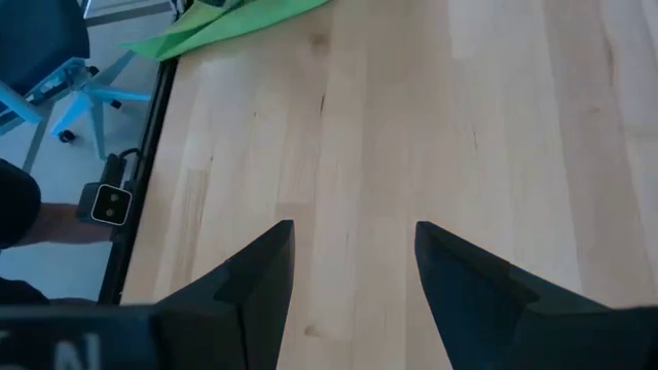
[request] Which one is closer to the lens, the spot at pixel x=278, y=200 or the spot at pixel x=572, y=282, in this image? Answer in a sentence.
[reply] The spot at pixel x=572, y=282 is nearer.
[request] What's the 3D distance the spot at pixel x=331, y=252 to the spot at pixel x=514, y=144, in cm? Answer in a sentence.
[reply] I get 20.8 centimetres.
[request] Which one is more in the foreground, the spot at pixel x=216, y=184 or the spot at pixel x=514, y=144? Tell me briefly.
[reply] Should be the spot at pixel x=514, y=144.
